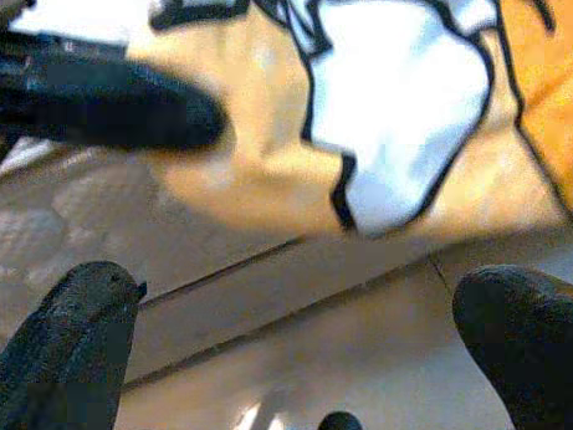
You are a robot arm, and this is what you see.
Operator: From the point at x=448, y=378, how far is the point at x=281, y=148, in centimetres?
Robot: Between the point at x=448, y=378 and the point at x=281, y=148, the distance is 56.9 centimetres.
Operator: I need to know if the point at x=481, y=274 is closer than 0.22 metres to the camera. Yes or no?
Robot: yes
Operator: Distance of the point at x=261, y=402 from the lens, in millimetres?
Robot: Along the camera's viewing axis, the point at x=261, y=402 is 666 millimetres out.
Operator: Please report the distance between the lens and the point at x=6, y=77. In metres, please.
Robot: From where the picture was taken, the point at x=6, y=77 is about 0.140 metres away.
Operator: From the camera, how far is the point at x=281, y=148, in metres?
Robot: In this image, the depth of the point at x=281, y=148 is roughly 0.173 metres.
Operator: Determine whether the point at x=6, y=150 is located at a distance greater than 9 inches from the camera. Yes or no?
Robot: no
